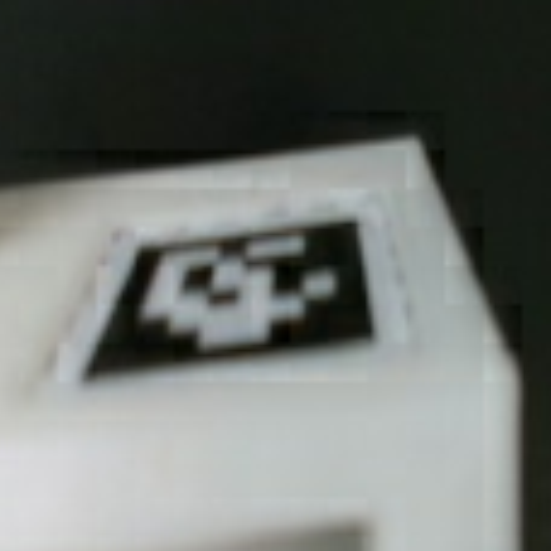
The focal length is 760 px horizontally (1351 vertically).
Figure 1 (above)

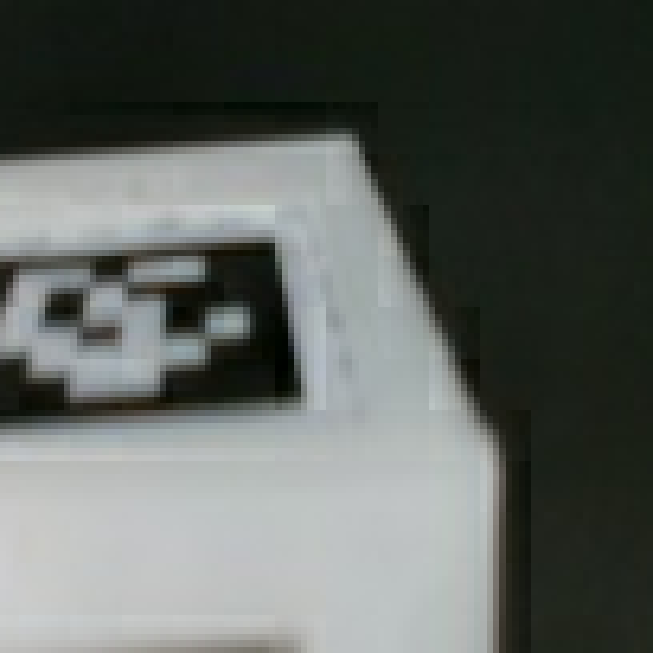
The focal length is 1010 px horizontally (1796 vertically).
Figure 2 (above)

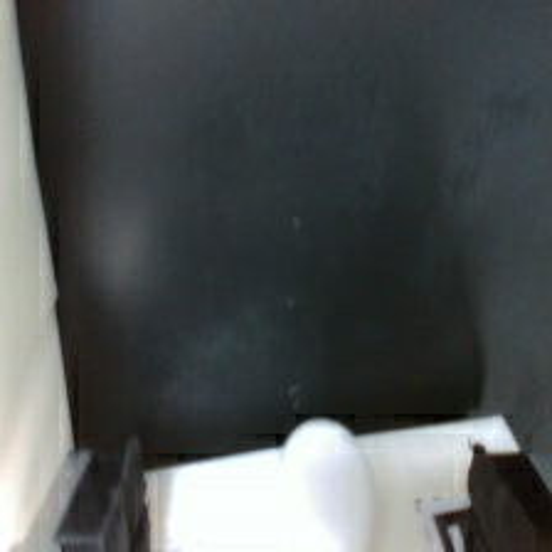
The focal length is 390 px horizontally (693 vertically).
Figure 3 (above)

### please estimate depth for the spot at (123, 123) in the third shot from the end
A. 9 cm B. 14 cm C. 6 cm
B. 14 cm

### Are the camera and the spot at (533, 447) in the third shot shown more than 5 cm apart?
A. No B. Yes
B. Yes

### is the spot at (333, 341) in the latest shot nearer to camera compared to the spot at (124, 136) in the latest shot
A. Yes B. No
B. No

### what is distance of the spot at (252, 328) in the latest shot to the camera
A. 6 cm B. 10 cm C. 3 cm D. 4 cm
B. 10 cm

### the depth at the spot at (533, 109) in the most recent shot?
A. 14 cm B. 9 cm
B. 9 cm

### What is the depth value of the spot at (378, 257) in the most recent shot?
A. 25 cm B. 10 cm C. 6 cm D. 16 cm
B. 10 cm

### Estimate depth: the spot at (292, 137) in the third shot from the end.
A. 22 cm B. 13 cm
B. 13 cm

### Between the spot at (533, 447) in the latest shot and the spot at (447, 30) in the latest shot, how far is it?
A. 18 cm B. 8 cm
B. 8 cm

